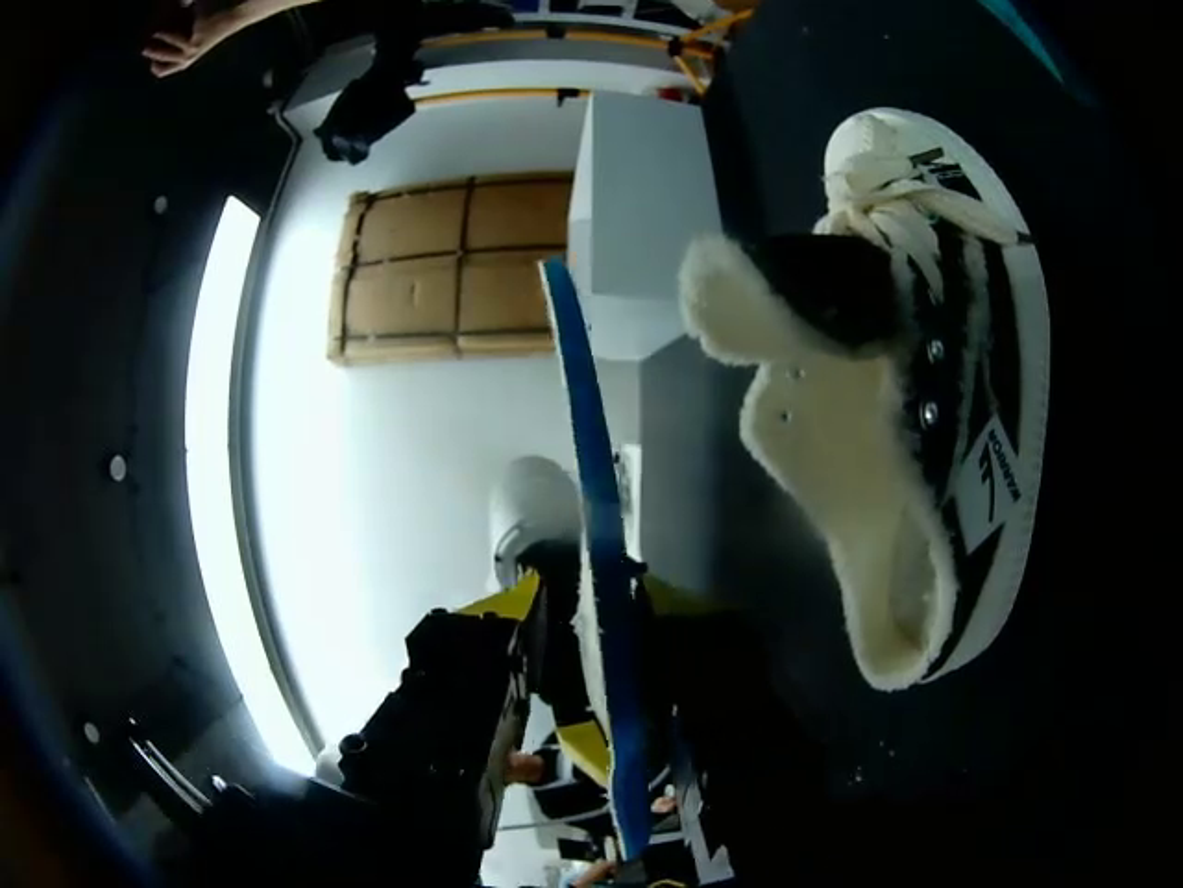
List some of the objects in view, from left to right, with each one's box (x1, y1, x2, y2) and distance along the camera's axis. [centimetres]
1. brown cardboard box: [336, 335, 460, 366]; 138.1 cm
2. brown cardboard box: [336, 192, 370, 268]; 132.9 cm
3. brown cardboard box: [344, 257, 458, 337]; 136.8 cm
4. brown cardboard box: [357, 189, 466, 263]; 135.6 cm
5. brown cardboard box: [457, 331, 555, 357]; 139.8 cm
6. brown cardboard box: [458, 252, 553, 333]; 138.7 cm
7. brown cardboard box: [466, 181, 571, 250]; 137.6 cm

